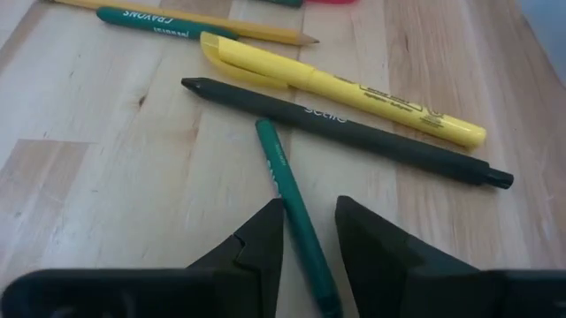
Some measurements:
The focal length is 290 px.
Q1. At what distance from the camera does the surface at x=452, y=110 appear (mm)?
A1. 126 mm

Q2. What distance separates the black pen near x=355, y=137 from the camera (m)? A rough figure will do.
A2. 0.12 m

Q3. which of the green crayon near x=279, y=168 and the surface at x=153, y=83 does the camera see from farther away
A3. the surface at x=153, y=83

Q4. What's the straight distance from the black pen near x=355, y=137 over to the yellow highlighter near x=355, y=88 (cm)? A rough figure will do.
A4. 2 cm

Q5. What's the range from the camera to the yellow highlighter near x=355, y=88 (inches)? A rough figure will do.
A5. 5 in

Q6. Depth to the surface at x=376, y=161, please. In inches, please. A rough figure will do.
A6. 5 in

